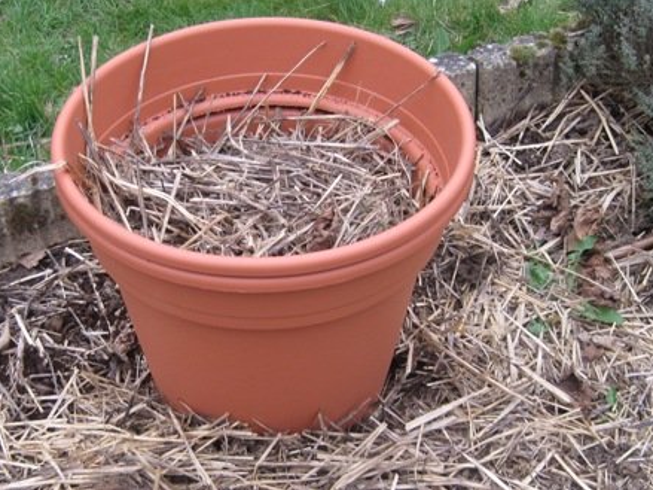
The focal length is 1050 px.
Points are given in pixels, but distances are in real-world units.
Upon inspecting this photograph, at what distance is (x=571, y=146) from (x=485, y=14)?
62 cm

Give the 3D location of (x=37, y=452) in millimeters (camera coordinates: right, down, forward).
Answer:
(-668, 479, 2386)

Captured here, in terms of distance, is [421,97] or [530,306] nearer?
[421,97]

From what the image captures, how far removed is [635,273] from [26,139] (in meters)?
1.83

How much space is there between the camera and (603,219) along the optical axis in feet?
10.1

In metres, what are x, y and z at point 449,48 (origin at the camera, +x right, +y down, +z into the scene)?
(0.41, -0.65, 3.51)

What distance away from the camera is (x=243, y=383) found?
2278mm

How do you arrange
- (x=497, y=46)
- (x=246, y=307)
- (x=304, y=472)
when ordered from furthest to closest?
(x=497, y=46) > (x=304, y=472) > (x=246, y=307)

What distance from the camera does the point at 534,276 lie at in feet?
9.66

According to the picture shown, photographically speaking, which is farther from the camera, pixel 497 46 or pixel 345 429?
pixel 497 46

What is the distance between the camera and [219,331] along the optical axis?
2.12m

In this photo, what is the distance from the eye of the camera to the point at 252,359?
7.19 ft

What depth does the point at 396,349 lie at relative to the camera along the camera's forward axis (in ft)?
8.80

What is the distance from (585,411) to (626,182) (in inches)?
33.3

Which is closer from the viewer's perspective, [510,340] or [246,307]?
[246,307]

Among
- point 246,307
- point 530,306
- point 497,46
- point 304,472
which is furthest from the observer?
point 497,46

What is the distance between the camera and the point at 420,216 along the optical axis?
6.63 feet

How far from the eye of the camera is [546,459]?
2462mm

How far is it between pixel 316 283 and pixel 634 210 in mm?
1457

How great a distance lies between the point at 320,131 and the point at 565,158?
102 cm

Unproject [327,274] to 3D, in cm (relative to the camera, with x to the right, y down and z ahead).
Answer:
(0, 6, 195)

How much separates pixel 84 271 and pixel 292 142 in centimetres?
73

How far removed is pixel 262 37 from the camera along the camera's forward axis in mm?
2499
